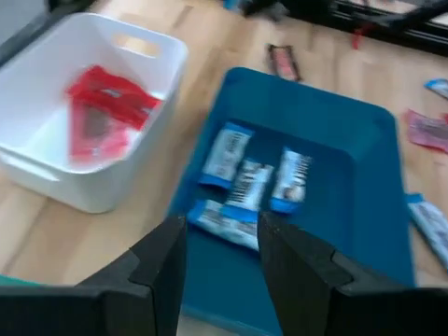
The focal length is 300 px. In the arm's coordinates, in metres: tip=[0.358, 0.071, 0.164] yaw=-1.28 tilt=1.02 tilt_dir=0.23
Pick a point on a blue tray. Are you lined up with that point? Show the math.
Blue tray: at (337, 129)
Where the gripper would land, going straight down: (187, 323)
Gap right in the image ≈ 0.165 m
Gap up in the image ≈ 0.200 m
Image right, in the arm's axes = (cos(yaw), sin(yaw)) = (cos(-1.28), sin(-1.28)) = (0.287, -0.958)
Image up, in the arm's axes = (-sin(yaw), cos(yaw)) = (0.958, 0.287)
Move = gap right × image right + gap up × image up = 0.165 × (0.287, -0.958) + 0.200 × (0.958, 0.287) = (0.239, -0.101) m
New position = tip + move = (0.358, 0.071) + (0.239, -0.101) = (0.597, -0.030) m
Distance to move = √(0.239² + (-0.101)²) = 0.259 m
Lined up (within 0.02 m)? 0.259 ≥ 0.02, so no
